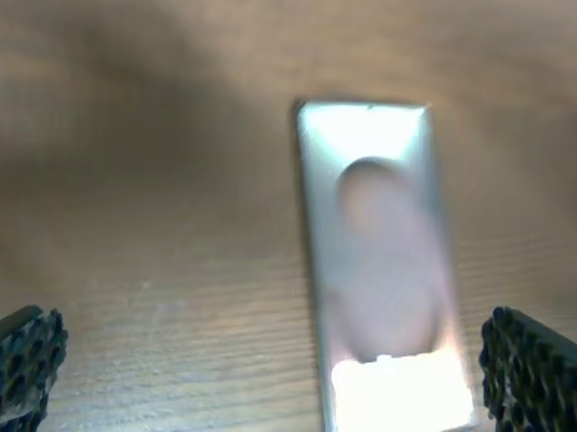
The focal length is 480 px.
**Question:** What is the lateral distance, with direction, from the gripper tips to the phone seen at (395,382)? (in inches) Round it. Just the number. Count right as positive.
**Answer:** 2

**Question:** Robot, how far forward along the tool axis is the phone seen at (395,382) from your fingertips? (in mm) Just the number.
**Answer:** 83

